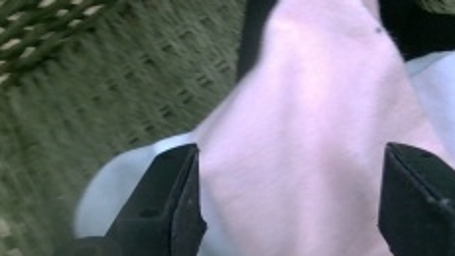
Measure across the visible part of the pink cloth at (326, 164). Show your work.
True size: about 7.5 cm
Endpoints: (210, 206), (430, 127)
Size in pixels = sqrt((430 - 210)^2 + (206 - 127)^2) = 234 px
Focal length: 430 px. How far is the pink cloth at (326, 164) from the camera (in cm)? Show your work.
Distance from the camera = focal length * true size / size in pixels = 430 * 7.5 / 234 = 13.8 cm
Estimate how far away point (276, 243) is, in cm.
13.5
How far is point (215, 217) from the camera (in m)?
0.144
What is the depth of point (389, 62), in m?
0.132
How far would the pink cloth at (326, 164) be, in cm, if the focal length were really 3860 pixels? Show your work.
Distance from the camera = focal length * true size / size in pixels = 3860 * 7.5 / 234 = 123.7 cm
